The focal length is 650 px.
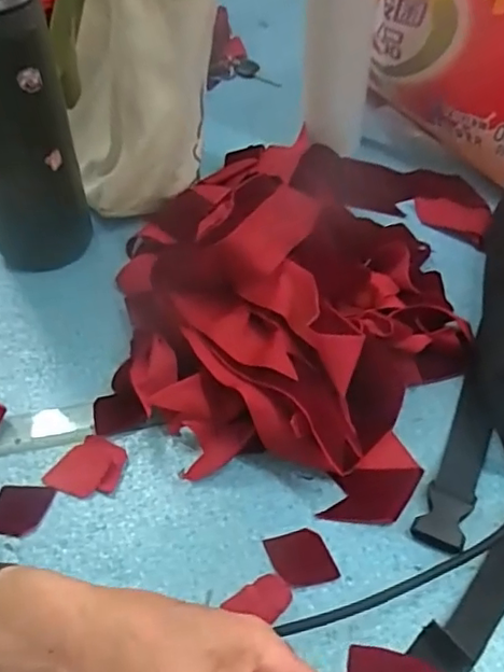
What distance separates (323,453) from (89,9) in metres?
0.453

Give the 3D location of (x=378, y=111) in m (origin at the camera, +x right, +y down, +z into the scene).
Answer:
(0.128, -0.228, 0.674)

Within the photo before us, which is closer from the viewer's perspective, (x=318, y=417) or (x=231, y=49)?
(x=318, y=417)

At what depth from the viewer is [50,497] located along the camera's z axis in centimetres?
40.0

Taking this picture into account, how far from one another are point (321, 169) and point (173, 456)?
1.099 feet

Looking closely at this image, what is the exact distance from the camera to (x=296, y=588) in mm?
360

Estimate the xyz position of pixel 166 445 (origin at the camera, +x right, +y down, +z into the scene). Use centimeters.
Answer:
(-5.7, 7.3, 42.7)

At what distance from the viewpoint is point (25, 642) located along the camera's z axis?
0.843 feet

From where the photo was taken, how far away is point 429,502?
1.288 ft

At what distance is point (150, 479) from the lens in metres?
0.408

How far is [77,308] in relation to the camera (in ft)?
1.698

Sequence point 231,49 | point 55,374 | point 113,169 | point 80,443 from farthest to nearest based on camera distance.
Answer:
point 231,49, point 113,169, point 55,374, point 80,443

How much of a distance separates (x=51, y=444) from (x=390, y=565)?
0.228 metres

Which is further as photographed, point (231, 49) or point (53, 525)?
point (231, 49)

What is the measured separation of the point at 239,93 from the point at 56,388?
48.5 cm

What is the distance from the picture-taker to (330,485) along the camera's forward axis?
407 mm

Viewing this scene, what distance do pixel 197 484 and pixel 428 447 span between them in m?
0.152

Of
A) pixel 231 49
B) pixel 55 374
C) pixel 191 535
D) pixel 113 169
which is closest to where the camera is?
pixel 191 535

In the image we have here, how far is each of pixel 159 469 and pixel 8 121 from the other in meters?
0.271

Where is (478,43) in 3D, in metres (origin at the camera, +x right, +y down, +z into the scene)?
(0.186, -0.240, 0.548)

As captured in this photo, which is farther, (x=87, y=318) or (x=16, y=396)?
(x=87, y=318)

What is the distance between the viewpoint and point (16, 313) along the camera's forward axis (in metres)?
0.513

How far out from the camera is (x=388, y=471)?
1.344 ft
